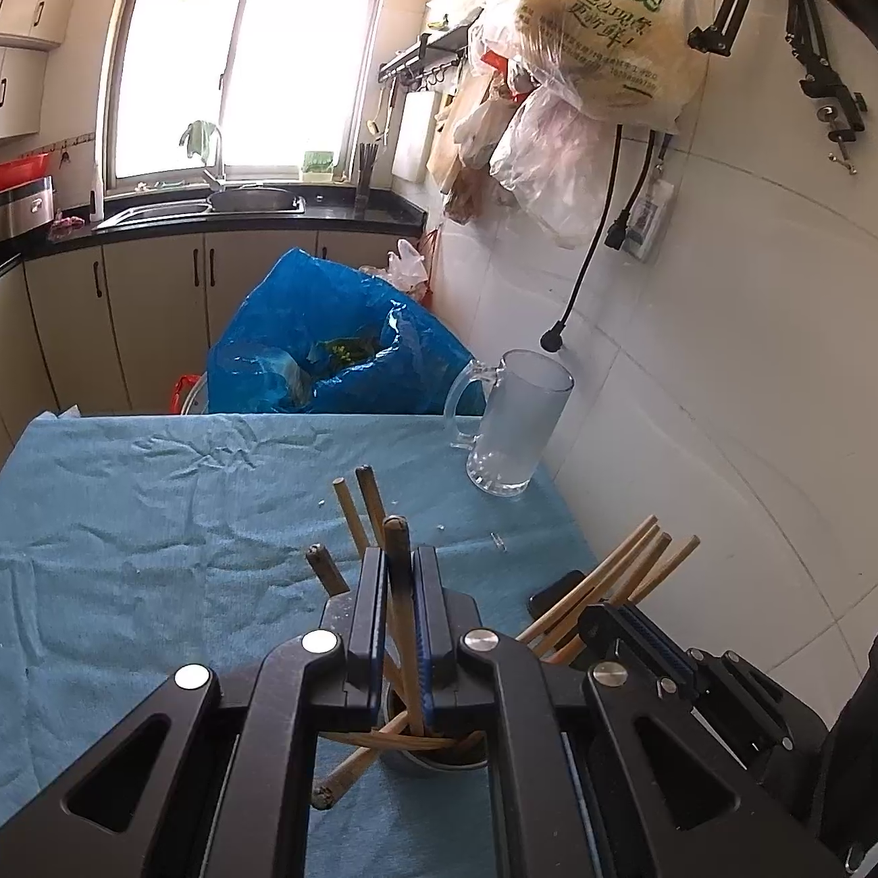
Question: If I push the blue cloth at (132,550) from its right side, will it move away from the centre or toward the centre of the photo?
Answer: away from the centre

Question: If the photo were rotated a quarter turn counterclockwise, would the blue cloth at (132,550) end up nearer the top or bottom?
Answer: bottom

